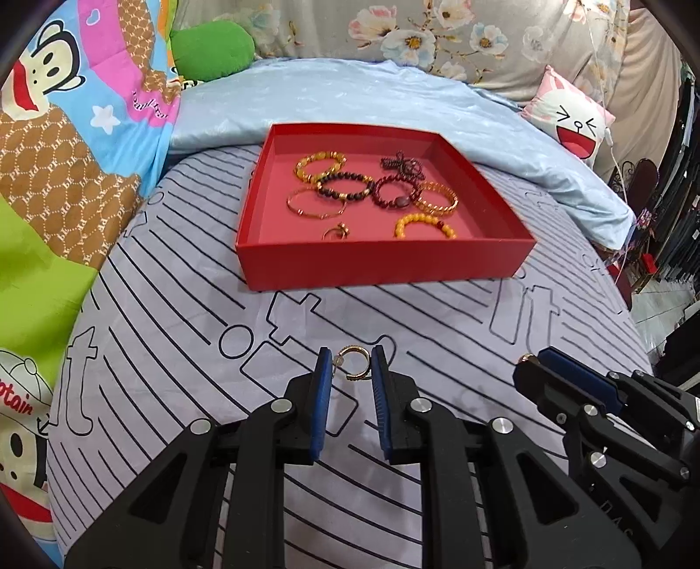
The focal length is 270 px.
[request] distance camera the spot at pixel x=290, y=427
A) 7.3 cm B) 3.0 cm C) 4.6 cm
[reply] A) 7.3 cm
[request] Who's farther from the camera here, the spot at pixel x=215, y=402 or the spot at pixel x=297, y=418?
A) the spot at pixel x=297, y=418 B) the spot at pixel x=215, y=402
[reply] B) the spot at pixel x=215, y=402
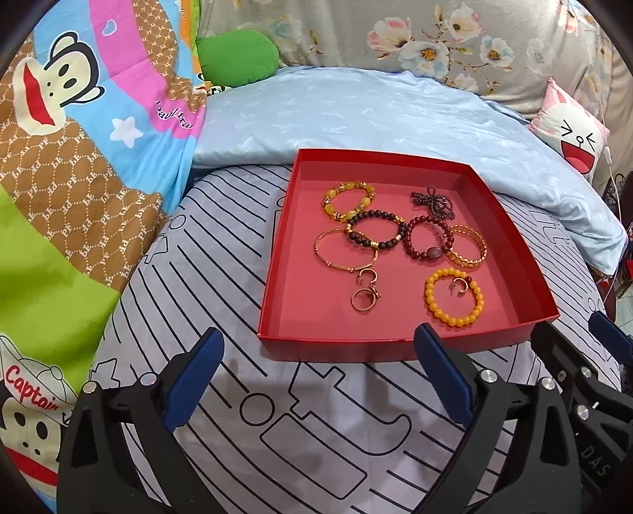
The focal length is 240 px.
[request] distance camera the spot at pixel x=456, y=326
A) 17.5 cm B) 27.0 cm
[reply] A) 17.5 cm
[request] Who's farther from the camera here, the spot at pixel x=355, y=309 or the spot at pixel x=414, y=151?
A) the spot at pixel x=355, y=309 B) the spot at pixel x=414, y=151
[reply] B) the spot at pixel x=414, y=151
